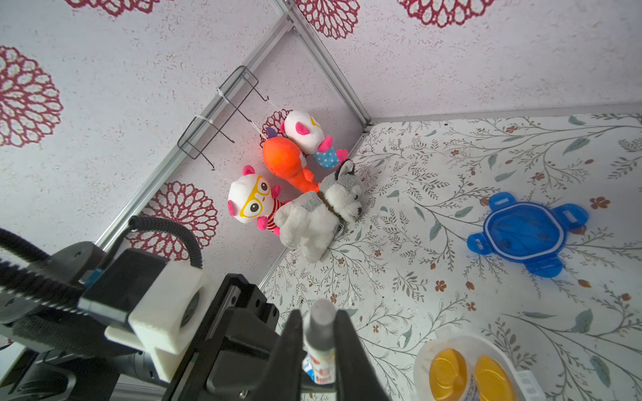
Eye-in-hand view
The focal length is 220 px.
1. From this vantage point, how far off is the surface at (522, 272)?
294 mm, roughly.
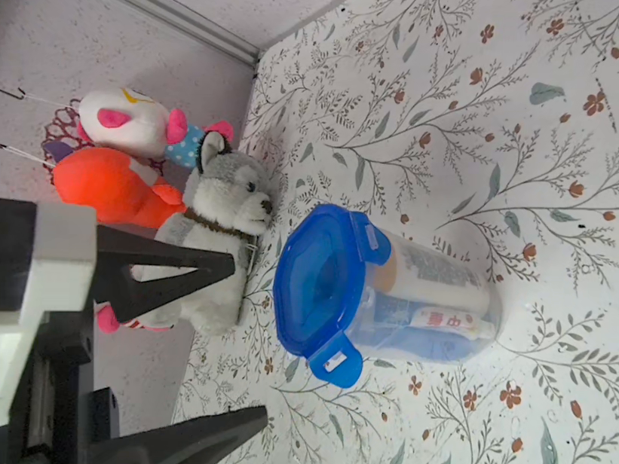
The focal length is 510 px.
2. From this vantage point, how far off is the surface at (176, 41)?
911 mm, roughly.
